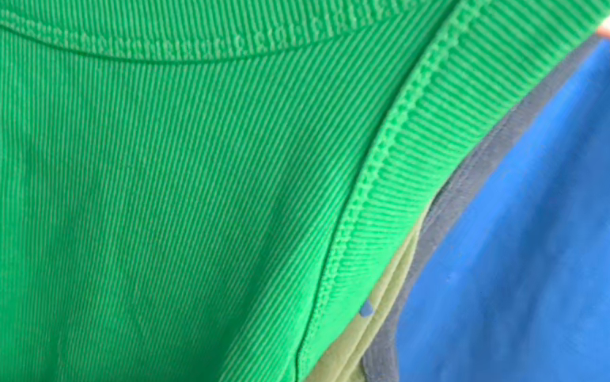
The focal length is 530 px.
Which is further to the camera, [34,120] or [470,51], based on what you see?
[34,120]

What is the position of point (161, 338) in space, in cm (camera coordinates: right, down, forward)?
(-5.3, 5.0, 18.3)

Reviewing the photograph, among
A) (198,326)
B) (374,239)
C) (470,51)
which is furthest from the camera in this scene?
(198,326)

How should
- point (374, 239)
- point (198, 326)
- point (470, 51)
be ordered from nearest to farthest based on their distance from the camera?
point (470, 51)
point (374, 239)
point (198, 326)

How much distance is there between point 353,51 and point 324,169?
1.10 inches

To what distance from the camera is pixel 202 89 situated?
0.148 meters

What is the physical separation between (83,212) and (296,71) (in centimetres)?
8.7

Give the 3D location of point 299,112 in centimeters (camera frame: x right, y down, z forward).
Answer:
(-0.3, -1.9, 14.2)

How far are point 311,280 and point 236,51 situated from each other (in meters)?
0.062

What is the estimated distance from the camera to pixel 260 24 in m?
0.139

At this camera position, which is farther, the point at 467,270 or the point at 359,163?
the point at 467,270

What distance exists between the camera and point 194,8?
0.141 metres

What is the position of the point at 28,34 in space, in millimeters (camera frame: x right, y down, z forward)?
(-84, -44, 153)

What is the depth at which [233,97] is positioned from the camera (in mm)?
146

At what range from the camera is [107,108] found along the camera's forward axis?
6.15 inches

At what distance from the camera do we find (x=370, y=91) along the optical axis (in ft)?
0.449

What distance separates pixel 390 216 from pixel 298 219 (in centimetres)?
2.5

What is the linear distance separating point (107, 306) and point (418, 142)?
120 millimetres

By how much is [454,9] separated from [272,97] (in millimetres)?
46

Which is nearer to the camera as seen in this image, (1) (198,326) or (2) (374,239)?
(2) (374,239)

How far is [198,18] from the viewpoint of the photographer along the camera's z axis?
14.2 centimetres

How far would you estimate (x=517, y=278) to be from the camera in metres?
0.334

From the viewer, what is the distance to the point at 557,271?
1.054 ft
